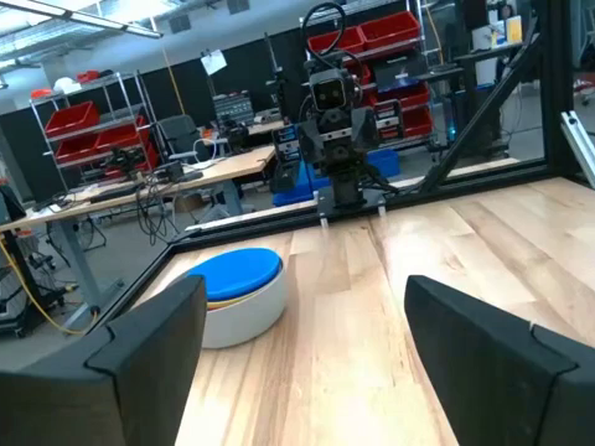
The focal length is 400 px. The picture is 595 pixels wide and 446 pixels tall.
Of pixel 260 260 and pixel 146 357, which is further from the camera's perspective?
pixel 260 260

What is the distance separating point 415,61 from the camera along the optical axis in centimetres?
416.1

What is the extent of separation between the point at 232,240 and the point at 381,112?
41.0 centimetres

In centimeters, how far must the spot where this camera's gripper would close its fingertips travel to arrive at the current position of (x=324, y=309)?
39.9

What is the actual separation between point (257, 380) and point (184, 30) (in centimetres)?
488.2

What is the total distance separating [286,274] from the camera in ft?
2.027

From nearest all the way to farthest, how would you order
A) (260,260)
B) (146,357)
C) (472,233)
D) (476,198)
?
(146,357) → (260,260) → (472,233) → (476,198)

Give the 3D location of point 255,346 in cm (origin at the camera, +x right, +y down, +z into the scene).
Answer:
(-4.8, 14.1, 45.3)

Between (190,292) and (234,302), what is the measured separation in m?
0.350

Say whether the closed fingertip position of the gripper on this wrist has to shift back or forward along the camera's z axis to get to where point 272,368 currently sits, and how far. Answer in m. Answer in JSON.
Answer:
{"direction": "forward", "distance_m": 0.300}

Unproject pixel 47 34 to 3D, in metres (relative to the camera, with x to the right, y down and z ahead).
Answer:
(-2.849, -2.155, 4.378)

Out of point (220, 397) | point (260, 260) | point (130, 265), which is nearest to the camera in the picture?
point (220, 397)

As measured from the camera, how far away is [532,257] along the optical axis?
51.3 cm

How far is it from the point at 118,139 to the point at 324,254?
3910mm

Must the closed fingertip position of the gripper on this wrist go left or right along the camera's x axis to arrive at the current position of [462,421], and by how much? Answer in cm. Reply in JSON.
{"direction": "right", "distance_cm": 3.1}

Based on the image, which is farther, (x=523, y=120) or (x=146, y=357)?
(x=523, y=120)

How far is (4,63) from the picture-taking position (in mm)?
4377

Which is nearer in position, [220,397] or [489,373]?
[489,373]

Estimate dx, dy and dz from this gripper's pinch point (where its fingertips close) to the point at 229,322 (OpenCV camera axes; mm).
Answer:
(-78, 90, 330)

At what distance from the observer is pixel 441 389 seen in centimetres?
9.2

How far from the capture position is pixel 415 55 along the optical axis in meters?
4.142

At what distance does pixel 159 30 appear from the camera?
4.474 m

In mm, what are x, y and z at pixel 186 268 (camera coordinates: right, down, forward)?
(-213, 87, 754)

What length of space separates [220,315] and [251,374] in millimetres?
71

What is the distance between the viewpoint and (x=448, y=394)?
89 mm

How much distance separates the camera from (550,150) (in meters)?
0.720

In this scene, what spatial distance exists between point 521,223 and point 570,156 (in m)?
0.205
